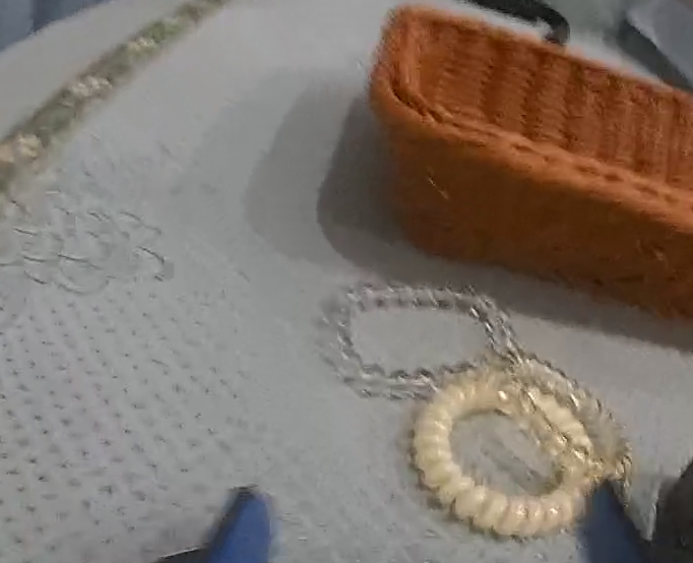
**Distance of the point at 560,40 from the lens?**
78.5 cm

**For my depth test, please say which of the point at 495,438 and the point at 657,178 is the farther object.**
the point at 657,178

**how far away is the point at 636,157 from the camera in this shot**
34.6 cm

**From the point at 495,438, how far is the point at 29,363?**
13.9 cm

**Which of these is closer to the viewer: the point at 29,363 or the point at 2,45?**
the point at 29,363

